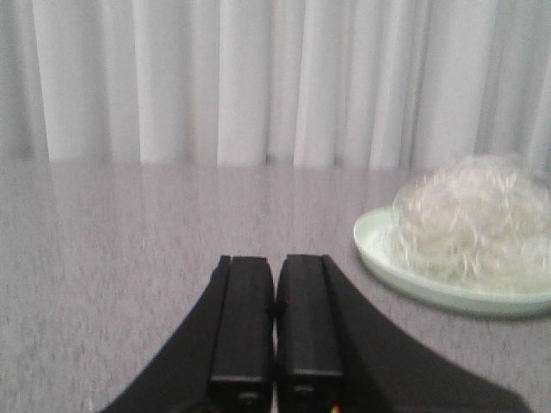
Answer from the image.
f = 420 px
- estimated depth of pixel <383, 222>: 44.3 centimetres
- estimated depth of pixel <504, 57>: 69.0 centimetres
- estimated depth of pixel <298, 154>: 71.6 centimetres
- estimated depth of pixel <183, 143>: 73.9 centimetres
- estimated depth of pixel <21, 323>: 28.4 centimetres
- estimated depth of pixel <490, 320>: 30.0 centimetres
